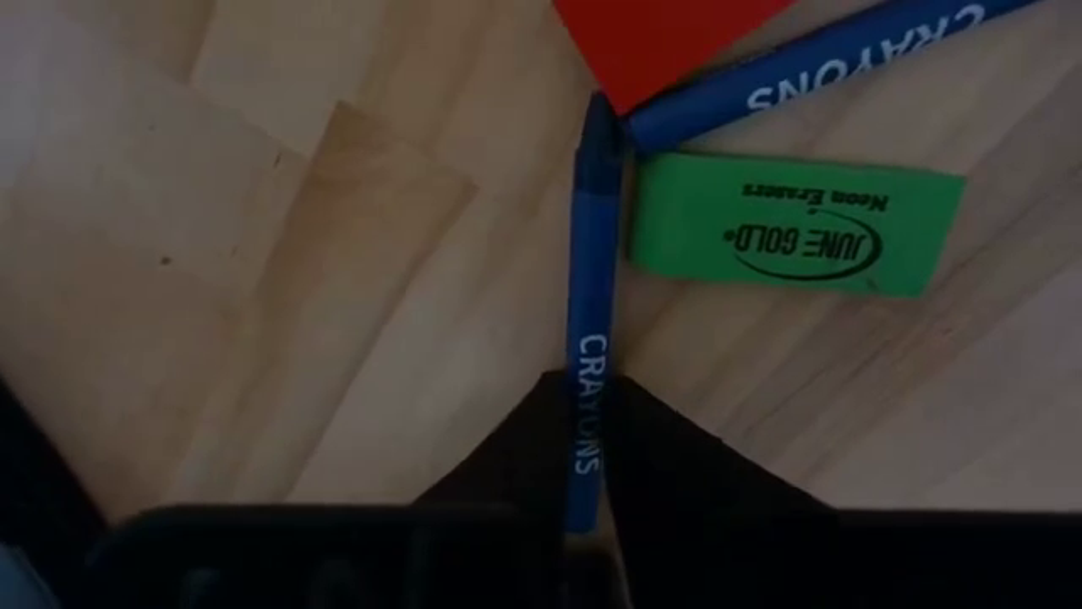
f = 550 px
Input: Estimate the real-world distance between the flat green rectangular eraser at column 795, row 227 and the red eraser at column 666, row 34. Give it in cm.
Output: 3.5
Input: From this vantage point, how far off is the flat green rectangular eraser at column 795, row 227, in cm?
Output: 8.6
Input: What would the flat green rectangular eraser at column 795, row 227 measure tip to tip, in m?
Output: 0.048
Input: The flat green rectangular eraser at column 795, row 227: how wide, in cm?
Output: 2.0
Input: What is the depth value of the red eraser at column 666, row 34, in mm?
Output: 73
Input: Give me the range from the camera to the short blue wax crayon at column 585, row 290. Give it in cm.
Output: 9.0
